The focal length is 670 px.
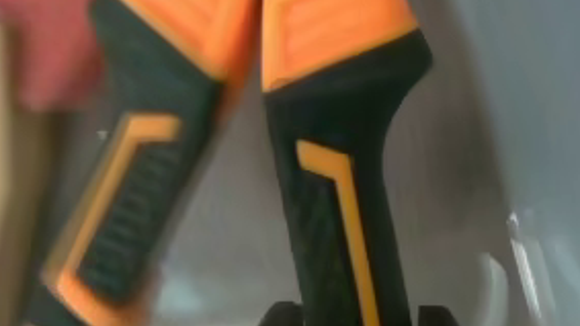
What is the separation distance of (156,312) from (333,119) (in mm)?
99

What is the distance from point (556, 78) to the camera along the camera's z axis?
0.457ft

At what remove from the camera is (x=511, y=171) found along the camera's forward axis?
0.147 m

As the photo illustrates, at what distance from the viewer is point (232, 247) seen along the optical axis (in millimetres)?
159

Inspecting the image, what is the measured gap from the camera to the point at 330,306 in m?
0.083

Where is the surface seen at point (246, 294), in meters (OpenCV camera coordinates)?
(-0.010, 0.030, 0.162)

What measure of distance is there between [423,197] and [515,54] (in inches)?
1.50

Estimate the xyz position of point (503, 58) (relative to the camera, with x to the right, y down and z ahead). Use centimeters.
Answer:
(4.6, -2.3, 13.9)

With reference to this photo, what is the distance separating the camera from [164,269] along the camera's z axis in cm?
16.3

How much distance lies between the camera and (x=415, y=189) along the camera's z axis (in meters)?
0.150

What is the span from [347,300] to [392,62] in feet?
0.099

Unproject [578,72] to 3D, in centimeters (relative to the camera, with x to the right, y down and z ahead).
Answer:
(6.3, -1.9, 13.9)

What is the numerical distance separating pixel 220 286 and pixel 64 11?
0.072 metres

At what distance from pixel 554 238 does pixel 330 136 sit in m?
0.090

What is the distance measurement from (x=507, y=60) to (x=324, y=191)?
0.075 m

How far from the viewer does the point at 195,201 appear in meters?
0.157

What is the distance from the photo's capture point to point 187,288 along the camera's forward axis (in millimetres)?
163

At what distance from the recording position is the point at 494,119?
14.4 centimetres
